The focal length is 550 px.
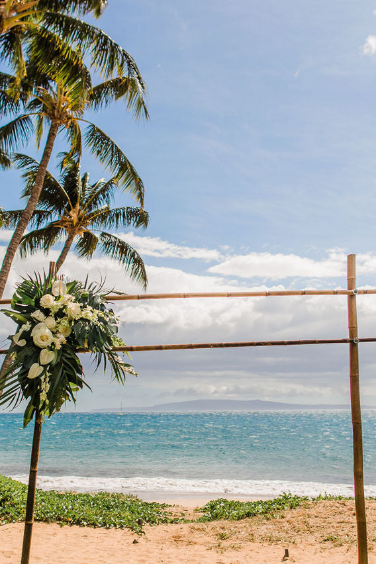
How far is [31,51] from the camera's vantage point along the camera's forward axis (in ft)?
41.0

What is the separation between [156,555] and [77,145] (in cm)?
1166

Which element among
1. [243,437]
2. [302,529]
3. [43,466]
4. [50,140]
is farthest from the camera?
[243,437]

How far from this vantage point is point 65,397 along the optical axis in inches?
151

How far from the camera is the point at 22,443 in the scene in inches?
1865

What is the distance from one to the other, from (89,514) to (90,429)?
56.4 metres

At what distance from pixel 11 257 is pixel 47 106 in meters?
4.44

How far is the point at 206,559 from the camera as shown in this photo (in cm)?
918

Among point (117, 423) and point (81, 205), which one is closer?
point (81, 205)

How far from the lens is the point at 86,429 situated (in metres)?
66.2

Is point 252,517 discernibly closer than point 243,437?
Yes

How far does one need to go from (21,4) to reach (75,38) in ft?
5.01

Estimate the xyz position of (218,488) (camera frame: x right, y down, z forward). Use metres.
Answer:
(1.24, 8.46, 22.55)

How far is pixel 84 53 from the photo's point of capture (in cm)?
1305

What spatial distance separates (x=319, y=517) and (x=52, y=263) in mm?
9953

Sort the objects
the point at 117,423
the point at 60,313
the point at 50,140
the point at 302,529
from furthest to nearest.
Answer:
the point at 117,423 → the point at 50,140 → the point at 302,529 → the point at 60,313

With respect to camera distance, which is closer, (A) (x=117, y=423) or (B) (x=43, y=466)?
(B) (x=43, y=466)

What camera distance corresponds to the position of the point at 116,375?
3.92 metres

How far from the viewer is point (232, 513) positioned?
497 inches

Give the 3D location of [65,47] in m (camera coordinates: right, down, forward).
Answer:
(-2.85, -5.40, 12.53)

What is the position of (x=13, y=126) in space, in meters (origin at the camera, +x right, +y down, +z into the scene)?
(-5.25, -4.68, 16.22)

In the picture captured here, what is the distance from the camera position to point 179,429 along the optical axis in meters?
66.3

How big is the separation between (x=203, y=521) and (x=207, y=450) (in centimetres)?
2986
